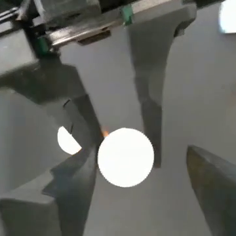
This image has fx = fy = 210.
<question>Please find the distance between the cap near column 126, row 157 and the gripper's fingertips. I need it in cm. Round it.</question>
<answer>1</answer>
